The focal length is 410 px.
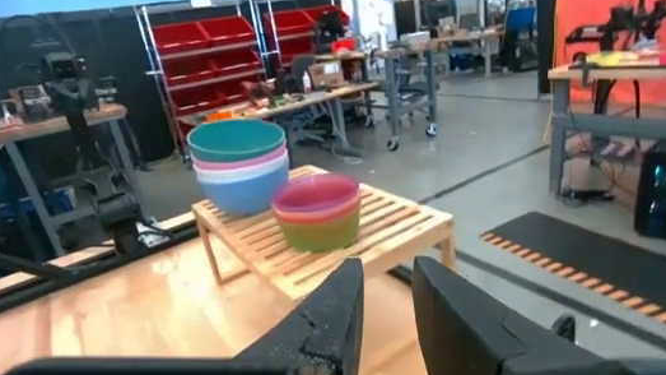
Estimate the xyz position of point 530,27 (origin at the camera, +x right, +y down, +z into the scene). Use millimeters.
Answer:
(3240, -2619, 6718)

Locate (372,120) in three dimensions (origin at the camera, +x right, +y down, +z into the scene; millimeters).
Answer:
(499, -835, 5198)

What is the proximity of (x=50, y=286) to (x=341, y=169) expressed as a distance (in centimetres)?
320.0

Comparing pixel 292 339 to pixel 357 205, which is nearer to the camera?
pixel 292 339

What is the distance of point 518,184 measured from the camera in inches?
117.31

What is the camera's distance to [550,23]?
4784mm

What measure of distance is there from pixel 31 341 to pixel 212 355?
1.203 ft

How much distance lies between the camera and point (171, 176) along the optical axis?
447.1 centimetres

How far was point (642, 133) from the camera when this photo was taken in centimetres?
221.9

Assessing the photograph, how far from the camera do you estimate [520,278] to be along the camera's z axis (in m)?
1.971

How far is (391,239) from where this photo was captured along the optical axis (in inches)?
20.91

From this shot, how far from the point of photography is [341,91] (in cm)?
387.0

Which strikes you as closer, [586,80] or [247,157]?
[247,157]

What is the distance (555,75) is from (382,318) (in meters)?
2.423

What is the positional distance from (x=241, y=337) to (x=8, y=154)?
9.016 ft

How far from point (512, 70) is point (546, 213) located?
544.7 cm

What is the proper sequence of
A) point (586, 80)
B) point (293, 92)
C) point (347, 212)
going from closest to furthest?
point (347, 212) → point (586, 80) → point (293, 92)

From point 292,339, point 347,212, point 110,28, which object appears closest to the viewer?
point 292,339

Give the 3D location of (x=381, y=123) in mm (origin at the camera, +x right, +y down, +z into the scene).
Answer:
(620, -815, 5273)

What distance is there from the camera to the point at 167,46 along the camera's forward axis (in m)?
4.384

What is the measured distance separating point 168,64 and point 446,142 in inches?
118.93

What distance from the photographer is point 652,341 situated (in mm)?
1489
